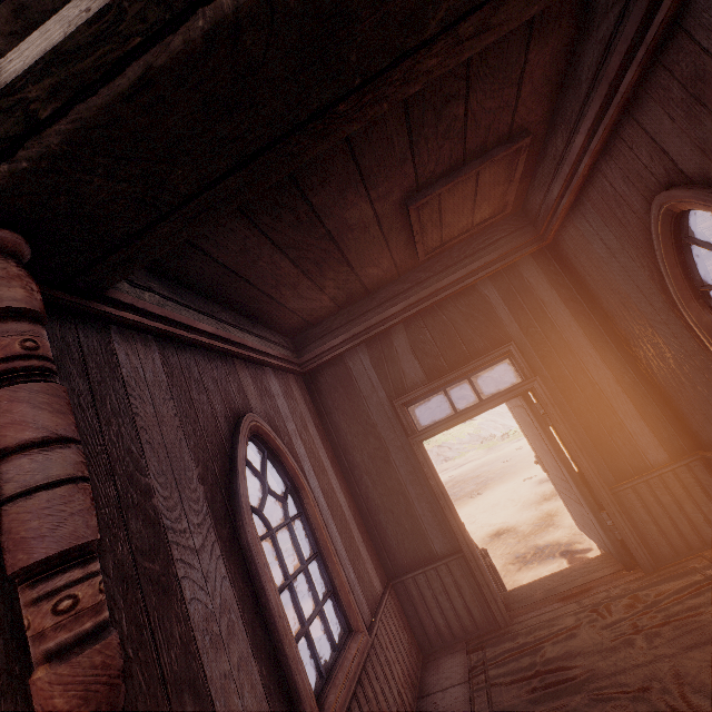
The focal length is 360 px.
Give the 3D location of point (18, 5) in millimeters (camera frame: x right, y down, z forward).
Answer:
(-1334, -1386, 1406)

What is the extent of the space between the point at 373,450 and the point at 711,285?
3.70 metres

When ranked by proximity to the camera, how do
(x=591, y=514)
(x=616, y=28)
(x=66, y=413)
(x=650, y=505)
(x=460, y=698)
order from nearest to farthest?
(x=66, y=413)
(x=616, y=28)
(x=460, y=698)
(x=650, y=505)
(x=591, y=514)

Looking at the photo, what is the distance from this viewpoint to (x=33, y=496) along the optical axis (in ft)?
3.72

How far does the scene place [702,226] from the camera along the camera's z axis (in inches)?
941

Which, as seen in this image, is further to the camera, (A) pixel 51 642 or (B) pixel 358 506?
(B) pixel 358 506

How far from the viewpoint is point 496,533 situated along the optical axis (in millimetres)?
9672

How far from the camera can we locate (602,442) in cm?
412

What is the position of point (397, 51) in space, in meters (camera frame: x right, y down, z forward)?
(0.19, -1.35, 1.58)

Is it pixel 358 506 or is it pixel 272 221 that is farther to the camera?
pixel 358 506

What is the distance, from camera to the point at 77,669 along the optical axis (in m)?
1.02

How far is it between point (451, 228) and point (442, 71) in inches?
102

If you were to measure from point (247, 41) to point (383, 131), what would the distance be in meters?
1.52

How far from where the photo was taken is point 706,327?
284 cm

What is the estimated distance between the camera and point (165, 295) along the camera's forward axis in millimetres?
2895

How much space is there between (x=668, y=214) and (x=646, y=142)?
54cm

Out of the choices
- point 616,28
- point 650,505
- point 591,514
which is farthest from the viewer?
point 591,514

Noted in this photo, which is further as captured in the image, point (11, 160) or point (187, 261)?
point (187, 261)

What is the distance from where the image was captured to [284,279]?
3.82m

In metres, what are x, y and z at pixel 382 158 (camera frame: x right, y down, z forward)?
(0.21, -1.58, 2.85)

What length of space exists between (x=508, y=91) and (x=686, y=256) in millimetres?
1893

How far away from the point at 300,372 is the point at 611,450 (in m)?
3.93

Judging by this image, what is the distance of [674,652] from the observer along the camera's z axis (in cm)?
272
